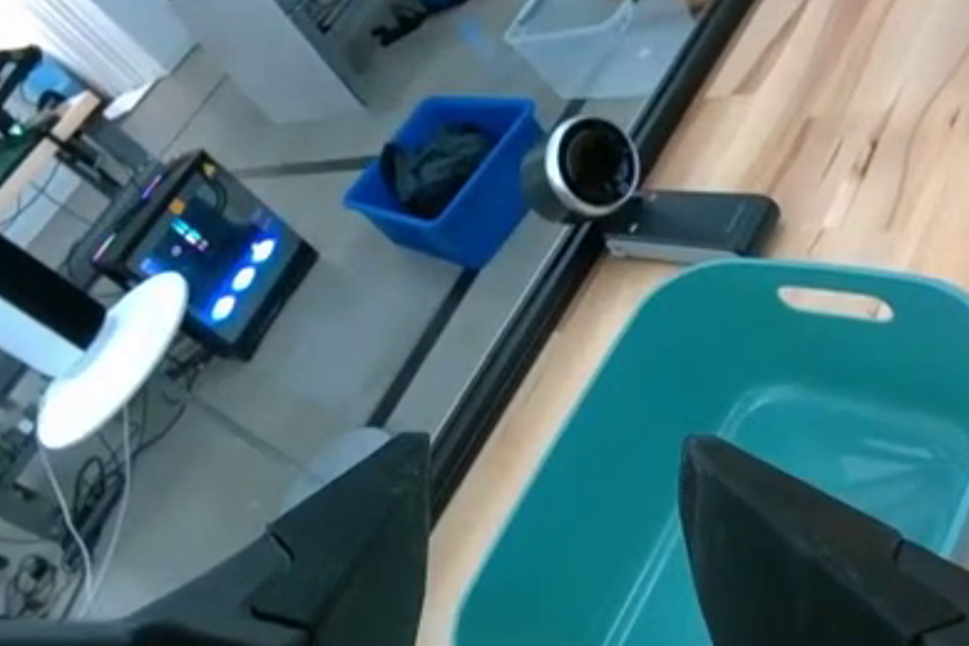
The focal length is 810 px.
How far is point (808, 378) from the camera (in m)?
0.358
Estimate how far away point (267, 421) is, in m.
2.512
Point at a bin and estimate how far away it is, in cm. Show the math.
Location: (605, 26)
Edge pixels: (524, 56), (685, 3)
Size in the image = √((685 - 524)² + (56 - 3)²) = 169 px
Physical size ≈ 49.0 cm
Depth = focal length · physical size / size in the image = 810 · 49.0 / 169 = 234.9 cm
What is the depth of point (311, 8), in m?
3.815
